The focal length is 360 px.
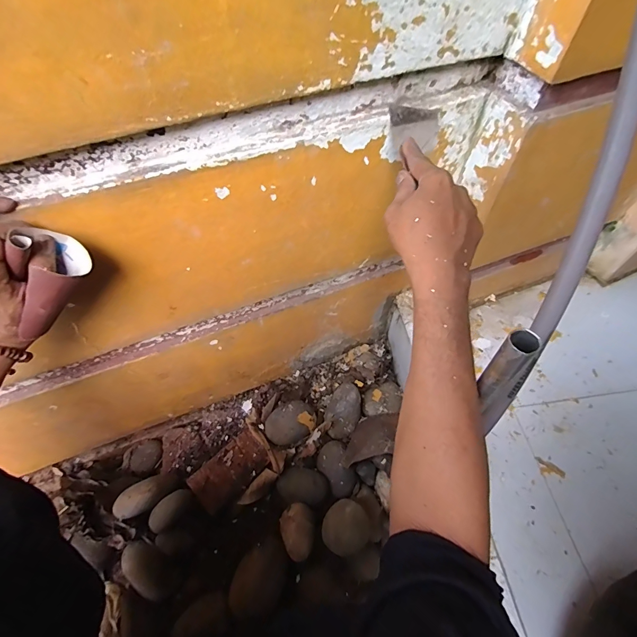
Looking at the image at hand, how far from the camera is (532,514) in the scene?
52.9 centimetres

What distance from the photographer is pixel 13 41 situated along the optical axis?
259 mm

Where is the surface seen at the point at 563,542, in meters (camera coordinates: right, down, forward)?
(0.342, 0.313, 0.509)

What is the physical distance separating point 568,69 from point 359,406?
24.50 inches

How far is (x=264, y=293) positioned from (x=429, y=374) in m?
0.342

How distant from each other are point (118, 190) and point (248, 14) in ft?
0.658

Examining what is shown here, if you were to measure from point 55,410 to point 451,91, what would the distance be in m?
0.761

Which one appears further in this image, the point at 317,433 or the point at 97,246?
the point at 317,433

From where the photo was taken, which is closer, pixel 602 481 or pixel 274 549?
pixel 602 481

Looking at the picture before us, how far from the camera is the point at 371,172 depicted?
479mm

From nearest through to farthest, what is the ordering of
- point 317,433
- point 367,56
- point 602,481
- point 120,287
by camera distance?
point 367,56, point 120,287, point 602,481, point 317,433

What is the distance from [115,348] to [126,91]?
1.254 ft

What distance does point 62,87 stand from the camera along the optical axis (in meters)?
0.289

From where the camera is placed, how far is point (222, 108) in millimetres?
348

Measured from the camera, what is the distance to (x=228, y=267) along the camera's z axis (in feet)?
1.680

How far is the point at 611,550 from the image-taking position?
1.631 feet

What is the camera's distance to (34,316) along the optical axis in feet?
1.179

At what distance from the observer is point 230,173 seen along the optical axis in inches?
15.91

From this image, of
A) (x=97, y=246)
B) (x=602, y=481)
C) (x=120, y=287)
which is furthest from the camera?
(x=602, y=481)

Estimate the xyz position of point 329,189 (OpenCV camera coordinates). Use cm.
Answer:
(1.5, -16.8, 47.3)

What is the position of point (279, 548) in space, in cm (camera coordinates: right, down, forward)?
(-6.8, 40.2, 63.6)

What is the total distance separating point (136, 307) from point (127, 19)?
12.88 inches
